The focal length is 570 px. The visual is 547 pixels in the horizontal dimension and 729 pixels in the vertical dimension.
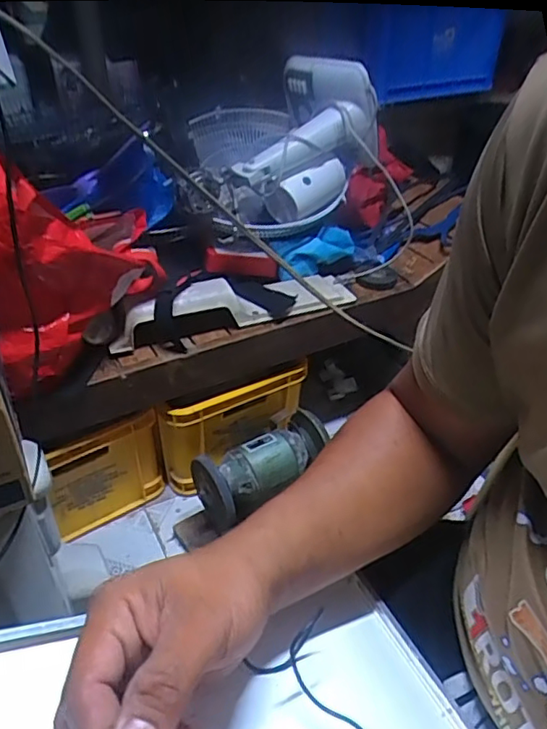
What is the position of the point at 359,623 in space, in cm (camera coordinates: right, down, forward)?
(6.4, 19.4, 42.3)

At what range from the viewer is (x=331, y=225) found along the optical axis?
4.166 feet

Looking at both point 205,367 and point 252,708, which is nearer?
point 252,708

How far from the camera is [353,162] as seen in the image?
1253 mm

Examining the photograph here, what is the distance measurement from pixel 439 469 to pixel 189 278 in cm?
83.4

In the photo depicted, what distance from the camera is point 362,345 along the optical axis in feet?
5.200

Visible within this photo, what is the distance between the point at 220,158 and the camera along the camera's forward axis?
4.461 feet

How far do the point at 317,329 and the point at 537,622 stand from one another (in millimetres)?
939

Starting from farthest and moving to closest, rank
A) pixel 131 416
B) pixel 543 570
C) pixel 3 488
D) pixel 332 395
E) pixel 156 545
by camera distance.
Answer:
pixel 332 395 > pixel 156 545 > pixel 131 416 > pixel 3 488 > pixel 543 570

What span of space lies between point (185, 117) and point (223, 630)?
1233mm

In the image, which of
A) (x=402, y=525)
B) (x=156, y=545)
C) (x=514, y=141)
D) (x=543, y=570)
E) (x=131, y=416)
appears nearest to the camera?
(x=514, y=141)

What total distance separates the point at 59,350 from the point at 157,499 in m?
0.512

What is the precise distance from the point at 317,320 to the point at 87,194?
0.517 meters

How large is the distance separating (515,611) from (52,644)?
0.878 feet

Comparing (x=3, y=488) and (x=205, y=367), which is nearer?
(x=3, y=488)

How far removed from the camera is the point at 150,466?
1261mm

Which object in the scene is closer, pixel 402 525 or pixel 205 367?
pixel 402 525

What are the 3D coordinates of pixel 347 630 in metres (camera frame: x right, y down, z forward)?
(0.054, 0.195, 0.415)

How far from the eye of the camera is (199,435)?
121.5 centimetres

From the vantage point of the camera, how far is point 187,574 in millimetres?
289

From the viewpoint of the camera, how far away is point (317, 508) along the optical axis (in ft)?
1.236

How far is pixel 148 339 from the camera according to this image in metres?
1.081

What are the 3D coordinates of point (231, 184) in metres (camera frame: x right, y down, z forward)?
(-0.087, -0.368, 1.160)
